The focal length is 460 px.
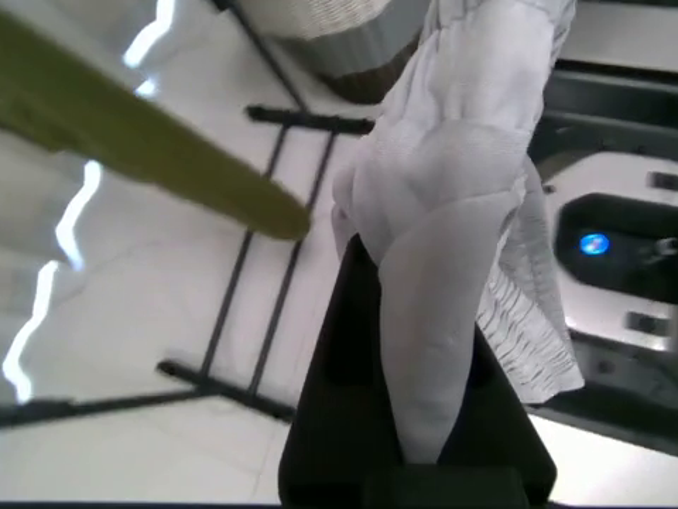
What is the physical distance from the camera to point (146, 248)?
1.314 metres

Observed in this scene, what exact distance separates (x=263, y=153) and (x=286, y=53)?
31.2 cm

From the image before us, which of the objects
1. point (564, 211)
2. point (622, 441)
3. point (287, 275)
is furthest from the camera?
point (287, 275)

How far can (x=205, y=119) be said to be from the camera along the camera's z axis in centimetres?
134.2

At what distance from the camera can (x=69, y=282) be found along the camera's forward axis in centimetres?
136.6

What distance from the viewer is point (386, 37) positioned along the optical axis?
0.943 m

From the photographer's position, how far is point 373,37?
0.924 metres

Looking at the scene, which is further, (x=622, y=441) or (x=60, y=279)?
(x=60, y=279)

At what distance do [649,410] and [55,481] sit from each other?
1.432 metres

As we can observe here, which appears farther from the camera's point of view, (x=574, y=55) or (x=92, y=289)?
(x=92, y=289)

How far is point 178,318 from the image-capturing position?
123.0cm

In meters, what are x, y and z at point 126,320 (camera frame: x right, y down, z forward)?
(-0.590, 0.184, 1.279)

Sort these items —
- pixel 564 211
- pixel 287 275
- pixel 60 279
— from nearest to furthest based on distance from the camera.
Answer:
pixel 564 211 → pixel 287 275 → pixel 60 279

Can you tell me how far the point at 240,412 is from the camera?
43.78 inches

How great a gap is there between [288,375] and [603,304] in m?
0.880

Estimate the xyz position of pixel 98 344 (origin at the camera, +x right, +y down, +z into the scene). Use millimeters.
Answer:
(-675, 253, 1290)

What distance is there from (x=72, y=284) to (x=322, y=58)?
0.987m

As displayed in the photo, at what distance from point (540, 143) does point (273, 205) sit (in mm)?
411

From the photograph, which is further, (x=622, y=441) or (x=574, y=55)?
(x=574, y=55)

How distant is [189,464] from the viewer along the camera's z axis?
1.125 m

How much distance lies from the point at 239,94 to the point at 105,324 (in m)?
0.759

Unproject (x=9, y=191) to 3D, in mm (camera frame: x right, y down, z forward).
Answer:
(-875, -167, 1221)

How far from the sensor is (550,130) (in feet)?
1.177
